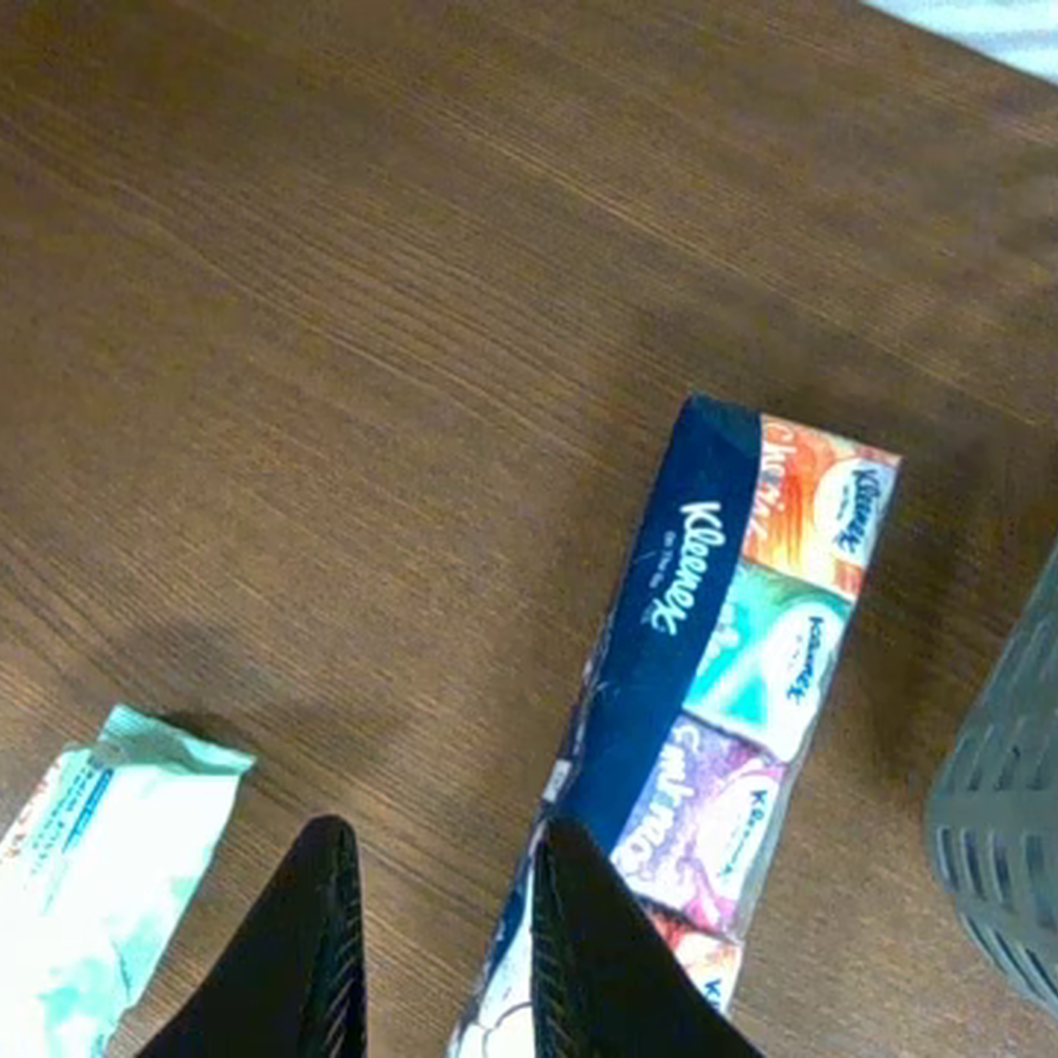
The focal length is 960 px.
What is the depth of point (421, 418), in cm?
38.0
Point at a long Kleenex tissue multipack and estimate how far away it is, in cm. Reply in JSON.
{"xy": [756, 539], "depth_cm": 30.2}
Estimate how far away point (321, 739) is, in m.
0.351
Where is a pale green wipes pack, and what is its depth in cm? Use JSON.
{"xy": [83, 891], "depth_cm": 30.0}
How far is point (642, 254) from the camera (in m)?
0.393
